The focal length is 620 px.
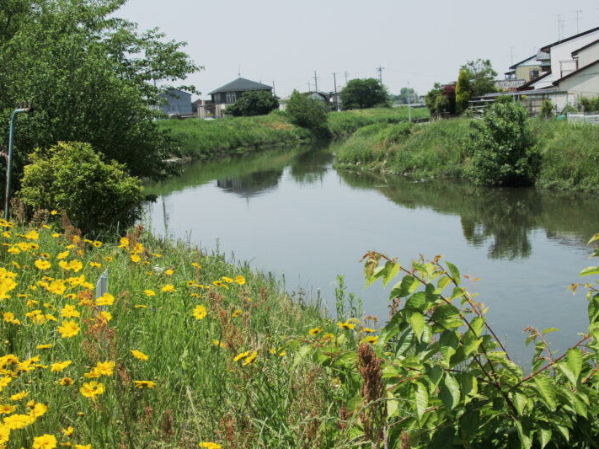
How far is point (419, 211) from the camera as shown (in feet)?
69.6

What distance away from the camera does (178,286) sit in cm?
589

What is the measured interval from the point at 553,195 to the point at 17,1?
19.8 meters

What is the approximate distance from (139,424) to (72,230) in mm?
4619

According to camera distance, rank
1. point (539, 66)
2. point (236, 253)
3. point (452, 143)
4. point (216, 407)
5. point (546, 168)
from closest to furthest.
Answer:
point (216, 407) < point (236, 253) < point (546, 168) < point (452, 143) < point (539, 66)

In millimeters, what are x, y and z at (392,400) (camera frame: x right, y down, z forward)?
(380, 723, 2542)

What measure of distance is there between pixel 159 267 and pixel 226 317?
168 inches

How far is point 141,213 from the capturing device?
11.2 meters

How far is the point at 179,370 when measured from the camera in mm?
3683

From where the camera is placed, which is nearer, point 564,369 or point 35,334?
point 564,369

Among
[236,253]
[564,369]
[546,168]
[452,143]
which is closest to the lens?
[564,369]

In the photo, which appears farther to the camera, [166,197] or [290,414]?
[166,197]

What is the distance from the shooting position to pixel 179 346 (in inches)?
159

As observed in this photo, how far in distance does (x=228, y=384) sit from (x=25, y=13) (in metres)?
20.9

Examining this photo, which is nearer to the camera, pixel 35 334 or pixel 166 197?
pixel 35 334

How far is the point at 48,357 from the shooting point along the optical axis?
12.0 ft

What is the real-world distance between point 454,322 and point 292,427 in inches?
31.1

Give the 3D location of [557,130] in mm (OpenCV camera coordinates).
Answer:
(11001, -4028, 26505)

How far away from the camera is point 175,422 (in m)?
3.06

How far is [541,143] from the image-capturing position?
83.7 ft

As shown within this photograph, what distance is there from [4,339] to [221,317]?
1691 mm

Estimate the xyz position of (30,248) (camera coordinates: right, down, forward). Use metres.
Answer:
(-2.36, 0.21, 5.41)

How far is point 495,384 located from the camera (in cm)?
267
